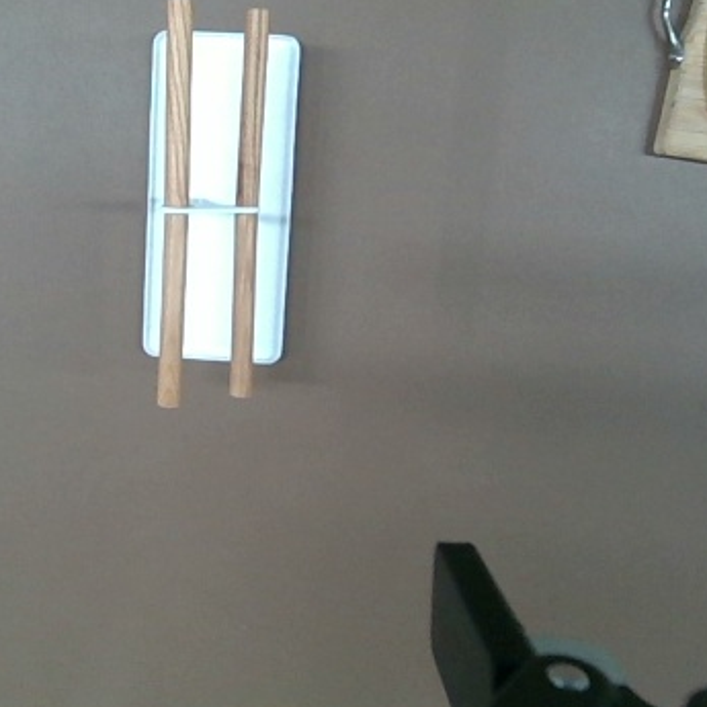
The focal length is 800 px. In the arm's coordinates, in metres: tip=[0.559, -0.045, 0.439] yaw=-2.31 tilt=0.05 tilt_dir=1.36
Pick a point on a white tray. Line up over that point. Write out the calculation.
White tray: pixel (226, 193)
Spot straight below the gripper: (263, 305)
Error right in the picture ≈ -0.023 m
Error up in the picture ≈ 0.082 m
Picture right, in the arm's axes = (cos(yaw), sin(yaw)) = (cos(-2.31), sin(-2.31)) = (-0.674, -0.739)
Picture up, in the arm's axes = (-sin(yaw), cos(yaw)) = (0.739, -0.674)
Move = error right × picture right + error up × picture up = -0.023 × (-0.674, -0.739) + 0.082 × (0.739, -0.674) = (0.076, -0.038) m
Target = tip + move = (0.559, -0.045) + (0.076, -0.038) = (0.635, -0.083) m
Length of the move = √(0.076² + (-0.038)²) = 0.085 m
Lined up before the move (within 0.02 m)? 0.085 ≥ 0.02, so no
